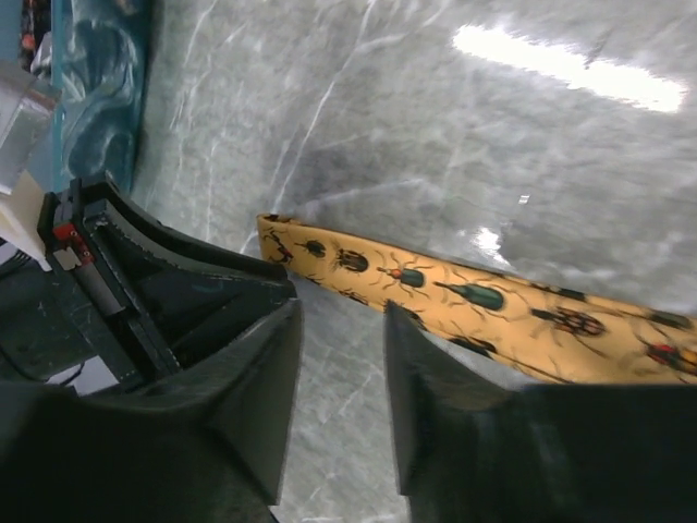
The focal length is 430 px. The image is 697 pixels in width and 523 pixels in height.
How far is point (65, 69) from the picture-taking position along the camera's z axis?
1.147 ft

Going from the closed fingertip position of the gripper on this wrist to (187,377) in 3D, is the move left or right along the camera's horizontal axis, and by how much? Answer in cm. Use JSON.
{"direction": "left", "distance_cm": 2.8}

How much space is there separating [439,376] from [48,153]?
40.7cm

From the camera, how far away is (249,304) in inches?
9.63

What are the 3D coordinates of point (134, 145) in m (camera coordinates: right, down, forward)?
(-0.206, -0.105, 0.394)

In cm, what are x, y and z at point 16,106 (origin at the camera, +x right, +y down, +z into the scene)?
(-11.9, -5.4, 14.9)

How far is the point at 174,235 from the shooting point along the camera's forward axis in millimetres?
240

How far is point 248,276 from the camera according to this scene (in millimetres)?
242

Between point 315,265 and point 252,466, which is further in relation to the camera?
point 315,265

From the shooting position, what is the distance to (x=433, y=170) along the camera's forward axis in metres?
0.20

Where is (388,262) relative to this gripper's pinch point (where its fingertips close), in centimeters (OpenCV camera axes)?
(2.1, -1.7, 6.8)

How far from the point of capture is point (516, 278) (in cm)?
18.1

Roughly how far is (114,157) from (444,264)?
1.100 feet

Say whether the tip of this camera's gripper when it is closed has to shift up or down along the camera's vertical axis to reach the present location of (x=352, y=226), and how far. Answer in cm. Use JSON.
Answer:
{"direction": "up", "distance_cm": 3.7}

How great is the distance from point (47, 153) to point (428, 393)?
41.3 centimetres

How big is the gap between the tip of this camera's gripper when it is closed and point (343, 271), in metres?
0.09

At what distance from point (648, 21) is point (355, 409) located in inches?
9.24

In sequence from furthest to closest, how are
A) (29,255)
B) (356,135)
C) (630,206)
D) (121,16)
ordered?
1. (121,16)
2. (356,135)
3. (29,255)
4. (630,206)

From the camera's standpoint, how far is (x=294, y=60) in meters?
0.25

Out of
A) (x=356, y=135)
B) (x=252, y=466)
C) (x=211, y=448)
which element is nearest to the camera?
(x=211, y=448)

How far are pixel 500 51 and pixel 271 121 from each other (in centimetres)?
14.9

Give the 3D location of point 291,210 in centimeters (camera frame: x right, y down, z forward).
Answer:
(-4.2, -3.1, 27.4)

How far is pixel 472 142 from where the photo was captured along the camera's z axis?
0.19 m

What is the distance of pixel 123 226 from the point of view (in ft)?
0.63

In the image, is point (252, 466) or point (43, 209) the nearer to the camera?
point (252, 466)

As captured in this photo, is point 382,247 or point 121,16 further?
point 121,16
